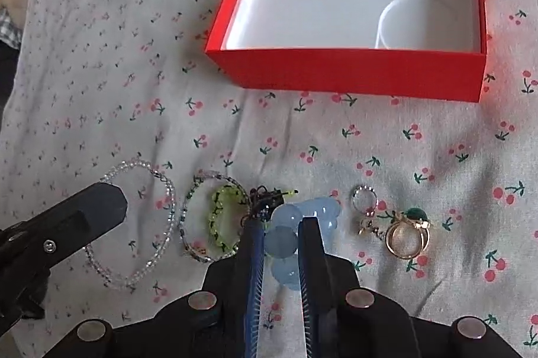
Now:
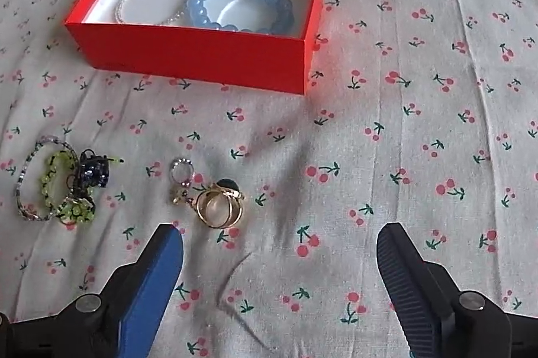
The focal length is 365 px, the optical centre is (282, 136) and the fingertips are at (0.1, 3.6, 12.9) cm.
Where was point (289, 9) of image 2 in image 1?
[455, 9]
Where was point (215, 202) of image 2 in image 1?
[401, 229]
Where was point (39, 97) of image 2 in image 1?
[187, 127]
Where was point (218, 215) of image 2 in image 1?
[405, 244]
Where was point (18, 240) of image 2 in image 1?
[189, 281]
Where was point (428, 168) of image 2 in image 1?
out of view
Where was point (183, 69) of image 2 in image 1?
[347, 84]
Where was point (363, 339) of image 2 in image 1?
out of view
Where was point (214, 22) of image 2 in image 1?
[376, 32]
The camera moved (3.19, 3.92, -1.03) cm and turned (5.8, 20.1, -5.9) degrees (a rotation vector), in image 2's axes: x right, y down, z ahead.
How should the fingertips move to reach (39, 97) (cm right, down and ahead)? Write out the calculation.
Same point in image 1: (187, 127)
Lens distortion: too large to triangulate
Estimated depth ≈ 25.2 cm
Right of the camera ≈ -20.2 cm
Down from the camera ≈ -3.2 cm
From the fingertips = (right, down, depth) − fingertips = (-20.2, -3.2, 25.2) − (0.1, 3.6, 12.9) = (-20.3, -6.8, 12.3) cm
Would closing now pinch that exact spot? no
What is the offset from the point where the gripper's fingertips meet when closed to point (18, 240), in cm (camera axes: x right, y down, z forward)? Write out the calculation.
Same point in image 1: (189, 281)
Lens distortion: too large to triangulate
Estimated depth ≈ 19.9 cm
Right of the camera ≈ -18.6 cm
Down from the camera ≈ 7.3 cm
From the fingertips = (right, down, depth) − fingertips = (-18.6, 7.3, 19.9) − (0.1, 3.6, 12.9) = (-18.7, 3.7, 7.0) cm
Would closing now pinch that exact spot? no
